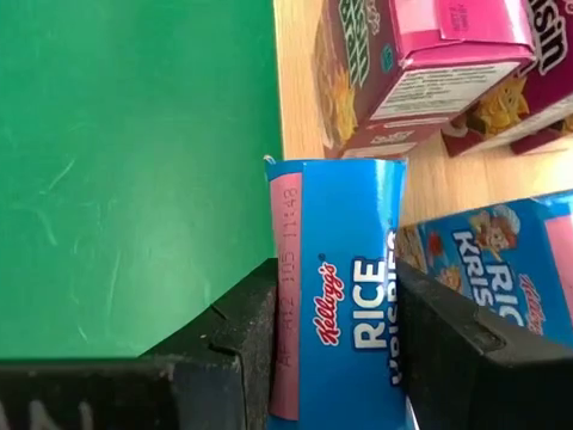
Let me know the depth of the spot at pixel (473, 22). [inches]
~4.1 in.
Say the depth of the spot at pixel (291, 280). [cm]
~9.4 cm.
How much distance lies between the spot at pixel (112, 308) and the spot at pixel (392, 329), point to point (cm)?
~31.4 cm.
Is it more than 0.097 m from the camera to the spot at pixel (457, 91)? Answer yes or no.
Yes.
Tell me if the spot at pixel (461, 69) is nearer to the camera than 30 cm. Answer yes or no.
Yes.
